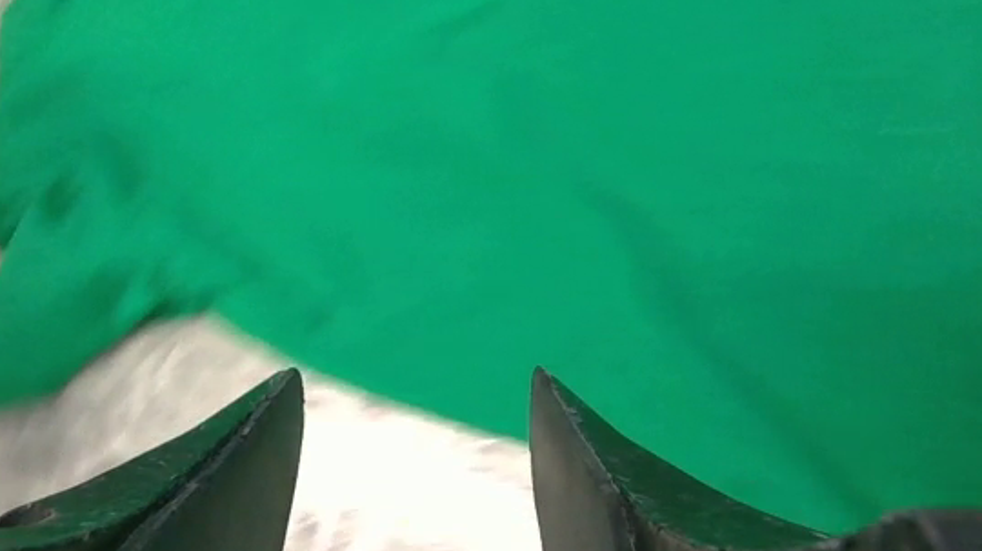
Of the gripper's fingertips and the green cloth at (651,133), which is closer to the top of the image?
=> The green cloth at (651,133)
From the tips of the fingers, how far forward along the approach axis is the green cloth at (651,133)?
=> 172 mm
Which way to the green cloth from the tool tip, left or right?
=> Right
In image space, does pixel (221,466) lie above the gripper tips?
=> No
